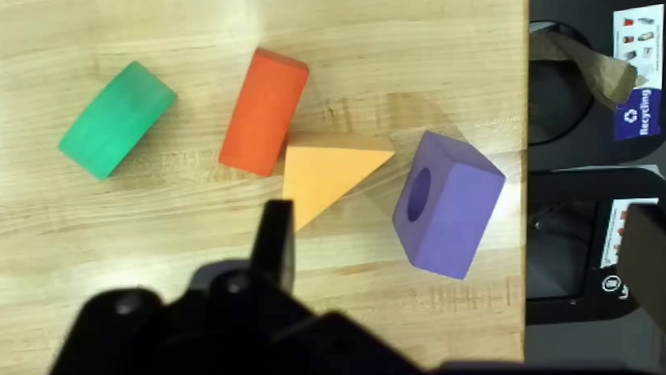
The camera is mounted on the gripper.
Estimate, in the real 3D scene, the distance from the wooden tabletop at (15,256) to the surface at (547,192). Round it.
79 cm

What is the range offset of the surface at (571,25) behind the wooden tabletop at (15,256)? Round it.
44 cm

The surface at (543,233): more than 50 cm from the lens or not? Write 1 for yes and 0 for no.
1

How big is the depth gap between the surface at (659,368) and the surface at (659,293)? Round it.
155 cm

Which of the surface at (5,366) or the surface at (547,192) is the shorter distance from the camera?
the surface at (5,366)

